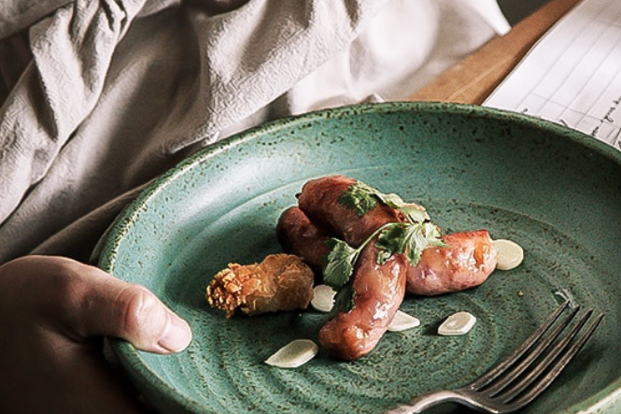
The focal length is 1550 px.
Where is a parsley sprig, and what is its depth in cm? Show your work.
Position in the image: (384, 235)
Edge pixels: (327, 258), (427, 213)
Size in the image = sqrt((427 - 327)^2 + (258 - 213)^2) = 110 px
True size ≈ 4.8 cm
Depth = focal length * true size / size in the image = 1550 * 4.8 / 110 = 67.6 cm
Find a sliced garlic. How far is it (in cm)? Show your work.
Position in the image: (293, 354)
Edge pixels: (267, 364), (317, 346)
Size in the image = sqrt((317 - 267)^2 + (364 - 346)^2) = 53 px
True size ≈ 2.3 cm
Depth = focal length * true size / size in the image = 1550 * 2.3 / 53 = 67.3 cm
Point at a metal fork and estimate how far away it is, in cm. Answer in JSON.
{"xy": [474, 395], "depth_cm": 63.6}
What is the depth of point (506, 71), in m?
0.897
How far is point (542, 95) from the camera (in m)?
0.873
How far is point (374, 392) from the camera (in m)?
0.665
